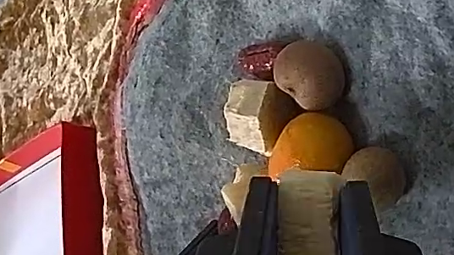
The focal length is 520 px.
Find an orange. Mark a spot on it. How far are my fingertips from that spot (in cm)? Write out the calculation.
Where the fingertips would meet: at (308, 201), depth ~ 12.9 cm
Orange: at (312, 143), depth ~ 17.5 cm
Forward = object depth - fingertip depth = 17.5 - 12.9 = 4.6 cm
Right of the fingertips ~ 0.2 cm
Down from the fingertips ~ -0.8 cm
Total distance = sqrt(forward**2 + right**2 + down**2) = sqrt(4.6**2 + 0.2**2 + (-0.8)**2) = 4.7 cm
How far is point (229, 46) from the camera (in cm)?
23.6
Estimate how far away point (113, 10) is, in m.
0.328
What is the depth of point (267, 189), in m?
0.112
